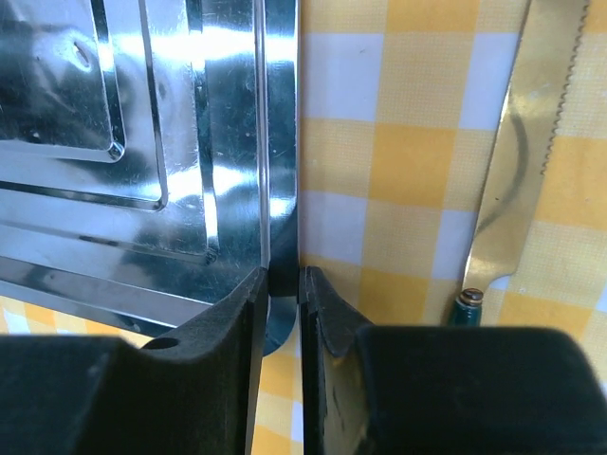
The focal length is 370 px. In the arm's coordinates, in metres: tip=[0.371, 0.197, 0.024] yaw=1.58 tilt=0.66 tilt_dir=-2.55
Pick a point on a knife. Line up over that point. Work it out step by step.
Knife: pixel (517, 190)
Going straight down, the gripper lands at: (283, 273)
Gap right in the image ≈ 0.076 m
Gap up in the image ≈ 0.040 m
Image right, in the arm's axes = (cos(yaw), sin(yaw)) = (cos(1.58), sin(1.58)) = (-0.009, 1.000)
Image up, in the arm's axes = (-sin(yaw), cos(yaw)) = (-1.000, -0.009)
Move = gap right · image right + gap up · image up = 0.076 · (-0.009, 1.000) + 0.040 · (-1.000, -0.009) = (-0.041, 0.076) m
Target = tip + move = (0.371, 0.197) + (-0.041, 0.076) = (0.330, 0.273) m
Distance to move = √((-0.041)² + 0.076²) = 0.086 m
Lined up already (within 0.02 m)? 0.086 ≥ 0.02, so no
